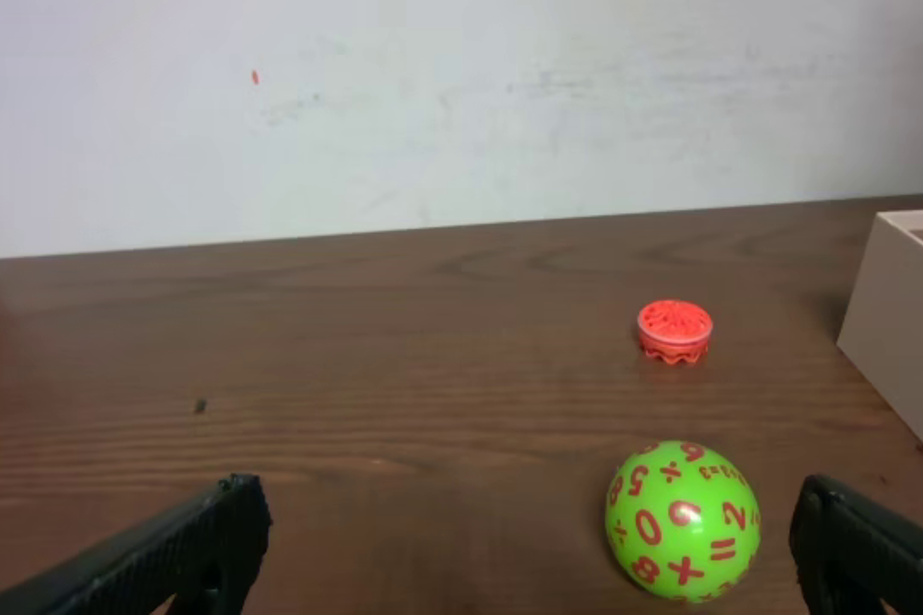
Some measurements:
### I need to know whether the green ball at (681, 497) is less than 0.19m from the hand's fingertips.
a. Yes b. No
a

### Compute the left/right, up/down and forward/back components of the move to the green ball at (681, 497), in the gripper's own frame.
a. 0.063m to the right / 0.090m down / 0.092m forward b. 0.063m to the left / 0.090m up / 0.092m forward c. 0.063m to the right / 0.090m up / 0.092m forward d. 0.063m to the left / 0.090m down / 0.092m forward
a

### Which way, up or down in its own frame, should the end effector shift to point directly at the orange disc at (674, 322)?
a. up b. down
b

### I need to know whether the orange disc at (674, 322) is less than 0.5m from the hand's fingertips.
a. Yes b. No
a

